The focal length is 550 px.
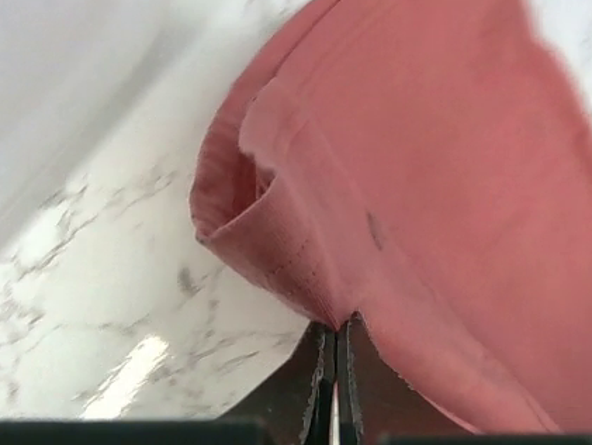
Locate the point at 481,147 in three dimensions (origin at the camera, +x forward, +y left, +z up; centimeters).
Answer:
(32.3, -11.1, 4.5)

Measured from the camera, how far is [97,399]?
265mm

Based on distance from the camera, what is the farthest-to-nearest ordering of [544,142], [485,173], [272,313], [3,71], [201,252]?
[544,142], [485,173], [272,313], [201,252], [3,71]

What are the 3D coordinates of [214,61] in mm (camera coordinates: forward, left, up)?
(276, 39, 78)

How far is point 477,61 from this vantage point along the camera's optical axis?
0.316 meters

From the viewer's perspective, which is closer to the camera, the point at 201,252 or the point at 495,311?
the point at 201,252

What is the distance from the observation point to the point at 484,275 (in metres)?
0.334

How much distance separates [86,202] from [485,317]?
24.1 centimetres

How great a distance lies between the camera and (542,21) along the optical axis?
369 mm

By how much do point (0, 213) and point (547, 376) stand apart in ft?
1.189

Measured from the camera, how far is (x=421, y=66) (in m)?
0.301

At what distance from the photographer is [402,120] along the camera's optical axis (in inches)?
11.65

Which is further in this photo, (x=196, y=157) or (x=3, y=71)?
(x=196, y=157)

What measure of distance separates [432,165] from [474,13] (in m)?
0.091

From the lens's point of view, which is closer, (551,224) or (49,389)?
(49,389)

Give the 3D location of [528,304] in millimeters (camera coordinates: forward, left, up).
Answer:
(364, -160, -56)

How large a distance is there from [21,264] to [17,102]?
68mm

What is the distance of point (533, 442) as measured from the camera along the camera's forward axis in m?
0.031

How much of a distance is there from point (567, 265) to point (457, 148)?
0.470 ft

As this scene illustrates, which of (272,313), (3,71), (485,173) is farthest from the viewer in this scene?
(485,173)

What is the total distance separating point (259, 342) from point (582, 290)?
255 mm

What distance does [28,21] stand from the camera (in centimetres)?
24.1

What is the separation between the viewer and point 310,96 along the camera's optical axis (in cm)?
26.9
